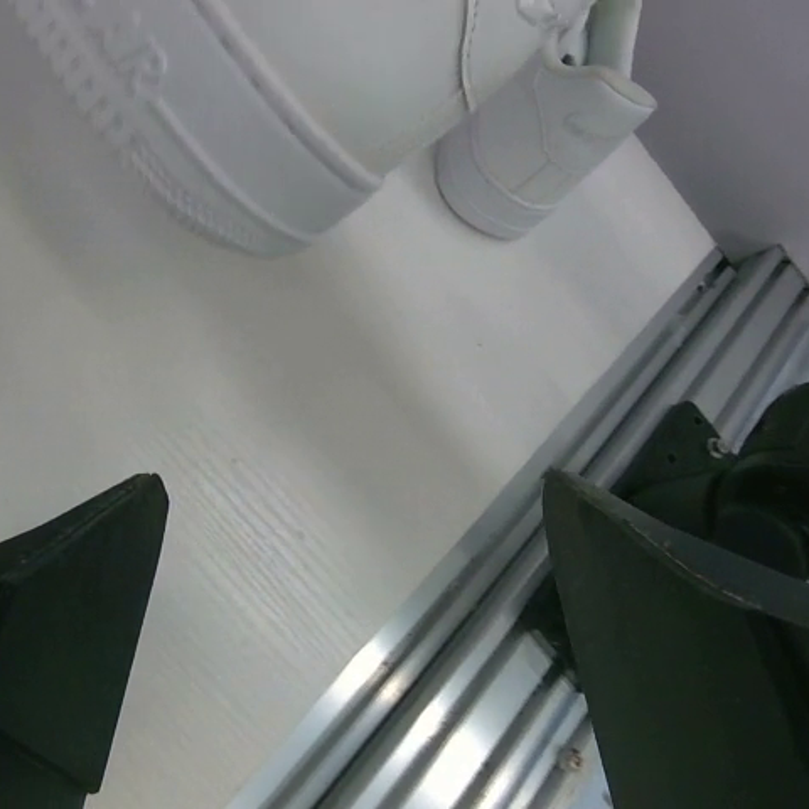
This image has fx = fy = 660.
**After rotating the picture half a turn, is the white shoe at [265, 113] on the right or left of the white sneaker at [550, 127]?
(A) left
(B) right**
B

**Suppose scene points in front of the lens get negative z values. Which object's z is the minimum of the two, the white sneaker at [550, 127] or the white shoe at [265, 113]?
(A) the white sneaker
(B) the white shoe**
A

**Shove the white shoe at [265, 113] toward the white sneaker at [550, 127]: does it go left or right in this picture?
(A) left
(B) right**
B

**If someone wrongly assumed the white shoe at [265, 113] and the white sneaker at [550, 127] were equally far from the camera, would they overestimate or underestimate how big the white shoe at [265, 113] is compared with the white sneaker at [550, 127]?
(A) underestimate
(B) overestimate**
B

